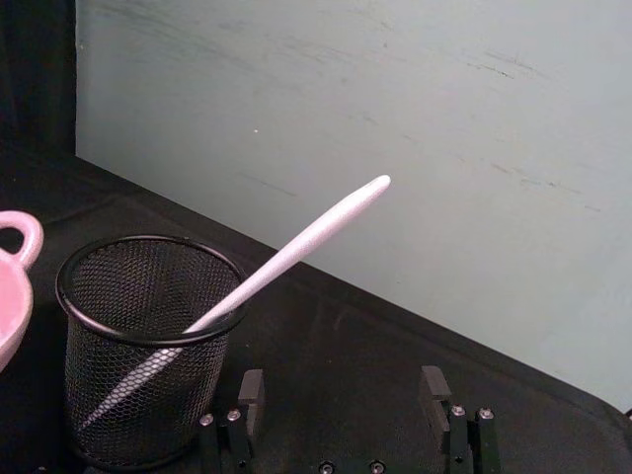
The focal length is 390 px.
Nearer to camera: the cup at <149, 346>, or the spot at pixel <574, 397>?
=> the cup at <149, 346>
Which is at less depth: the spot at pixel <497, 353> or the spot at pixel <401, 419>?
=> the spot at pixel <401, 419>
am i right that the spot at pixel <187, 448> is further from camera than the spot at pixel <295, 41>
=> no
